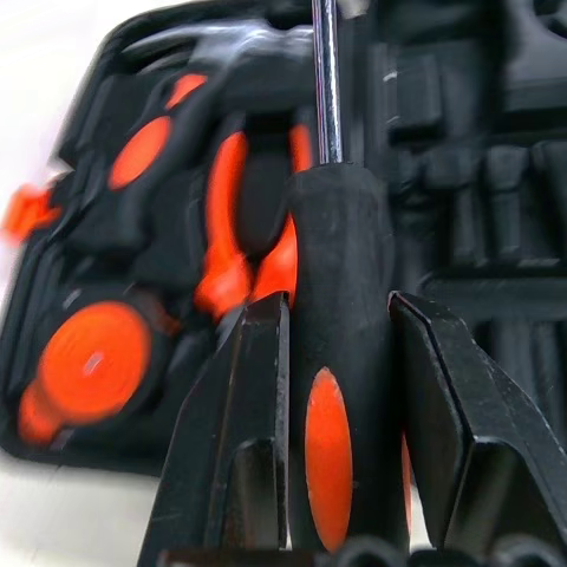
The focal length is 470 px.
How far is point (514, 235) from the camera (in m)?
0.168
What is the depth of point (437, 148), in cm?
18.7
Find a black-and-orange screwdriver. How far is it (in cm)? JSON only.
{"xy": [333, 390], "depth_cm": 7.6}
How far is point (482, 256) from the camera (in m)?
0.167
